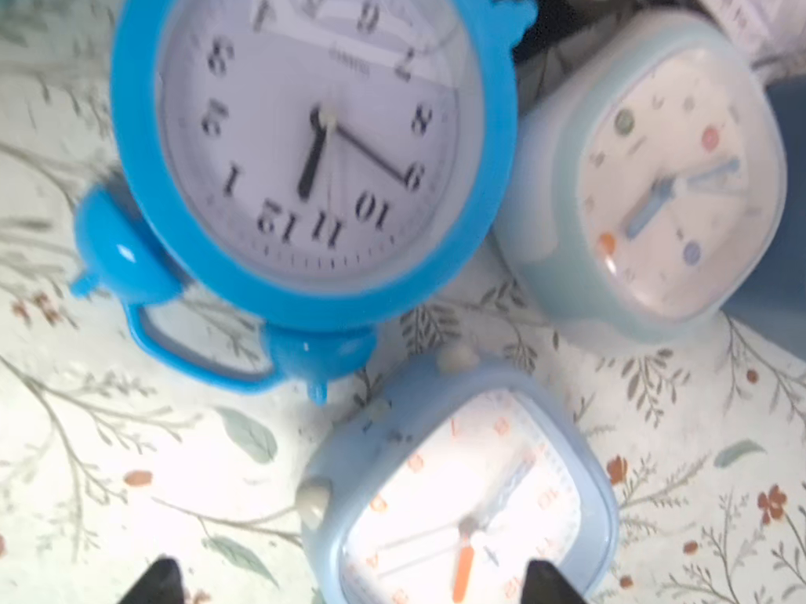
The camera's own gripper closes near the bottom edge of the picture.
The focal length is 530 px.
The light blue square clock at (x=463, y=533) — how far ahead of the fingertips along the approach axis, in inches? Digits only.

2.5

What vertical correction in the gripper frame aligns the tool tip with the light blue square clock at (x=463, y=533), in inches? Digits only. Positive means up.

-2.3

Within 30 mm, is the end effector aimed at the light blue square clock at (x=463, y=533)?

No.

